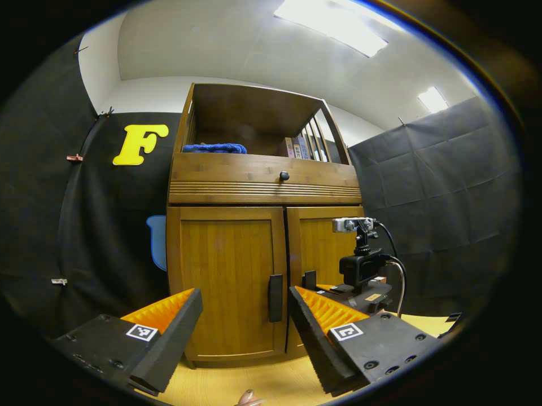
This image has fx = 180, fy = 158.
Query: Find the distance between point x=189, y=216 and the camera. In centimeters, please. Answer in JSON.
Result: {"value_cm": 37.5}
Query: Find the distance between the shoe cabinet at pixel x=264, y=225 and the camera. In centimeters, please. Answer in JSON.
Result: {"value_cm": 42.5}
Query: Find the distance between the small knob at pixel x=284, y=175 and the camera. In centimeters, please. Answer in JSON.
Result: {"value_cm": 46.6}
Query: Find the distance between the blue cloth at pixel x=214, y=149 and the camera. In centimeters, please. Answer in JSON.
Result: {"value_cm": 49.1}
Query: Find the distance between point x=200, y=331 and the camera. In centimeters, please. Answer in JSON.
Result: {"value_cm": 31.3}
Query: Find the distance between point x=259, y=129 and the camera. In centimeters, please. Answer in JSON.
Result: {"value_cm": 92.8}
